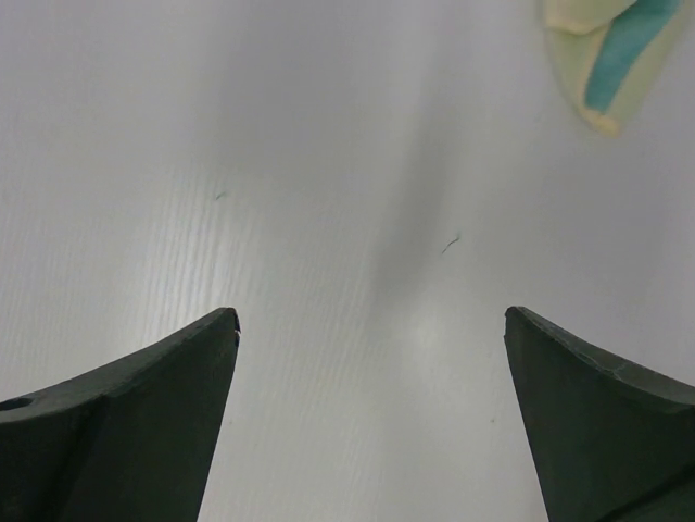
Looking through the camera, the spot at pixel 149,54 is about 26.7 cm away.
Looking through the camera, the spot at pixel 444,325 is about 27.8 cm away.
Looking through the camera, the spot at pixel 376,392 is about 28.3 cm away.
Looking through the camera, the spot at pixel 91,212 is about 27.7 cm away.
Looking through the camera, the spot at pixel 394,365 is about 28.1 cm away.
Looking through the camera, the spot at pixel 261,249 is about 27.6 cm away.
